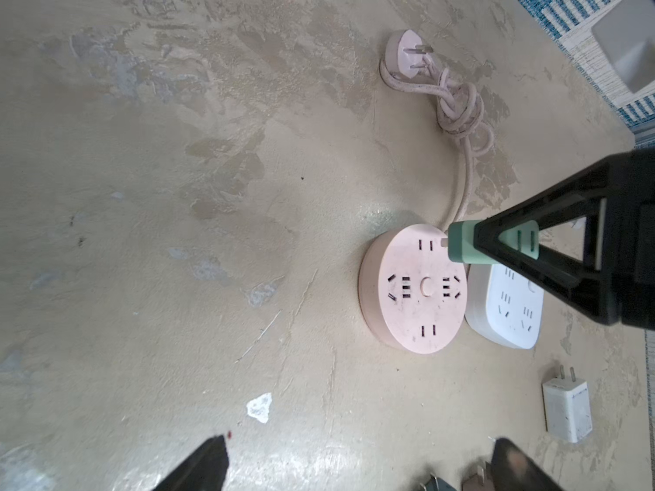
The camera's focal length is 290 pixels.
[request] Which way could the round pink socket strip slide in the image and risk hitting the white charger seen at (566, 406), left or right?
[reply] Right
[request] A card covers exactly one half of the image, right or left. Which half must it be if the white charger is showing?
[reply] Left
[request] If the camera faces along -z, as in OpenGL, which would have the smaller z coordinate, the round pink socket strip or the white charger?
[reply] The white charger
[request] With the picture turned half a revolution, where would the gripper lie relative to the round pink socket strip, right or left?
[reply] Right
